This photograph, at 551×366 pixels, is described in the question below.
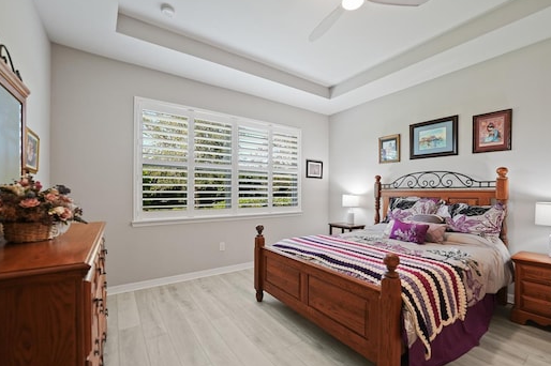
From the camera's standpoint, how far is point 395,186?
404 centimetres

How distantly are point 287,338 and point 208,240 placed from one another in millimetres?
2027

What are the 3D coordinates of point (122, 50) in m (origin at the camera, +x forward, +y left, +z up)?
(3.05, 1.70, 1.47)

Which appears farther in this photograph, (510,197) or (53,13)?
(510,197)

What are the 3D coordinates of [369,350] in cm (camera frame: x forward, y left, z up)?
(164, -61, -109)

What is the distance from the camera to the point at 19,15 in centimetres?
198

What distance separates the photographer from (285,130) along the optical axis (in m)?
4.72

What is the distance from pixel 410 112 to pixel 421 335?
3280 mm

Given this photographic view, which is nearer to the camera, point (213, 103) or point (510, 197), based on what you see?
point (510, 197)

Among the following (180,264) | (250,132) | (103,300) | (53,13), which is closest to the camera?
(103,300)

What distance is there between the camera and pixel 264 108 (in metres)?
4.46

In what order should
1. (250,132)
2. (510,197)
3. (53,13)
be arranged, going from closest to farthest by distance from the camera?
(53,13) → (510,197) → (250,132)

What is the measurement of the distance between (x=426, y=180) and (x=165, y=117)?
3.68 meters

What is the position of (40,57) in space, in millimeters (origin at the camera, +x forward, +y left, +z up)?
(2496, 2137, 1137)

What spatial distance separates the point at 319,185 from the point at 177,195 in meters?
2.73

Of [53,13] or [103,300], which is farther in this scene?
[53,13]

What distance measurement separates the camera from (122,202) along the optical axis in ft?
10.6

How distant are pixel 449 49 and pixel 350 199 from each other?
2.42 m

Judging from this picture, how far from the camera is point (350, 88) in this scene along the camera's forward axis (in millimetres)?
4115

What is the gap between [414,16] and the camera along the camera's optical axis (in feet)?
8.90

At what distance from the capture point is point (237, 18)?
2.79 m

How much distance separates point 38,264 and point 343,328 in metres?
1.78

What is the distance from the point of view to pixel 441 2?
8.28 ft
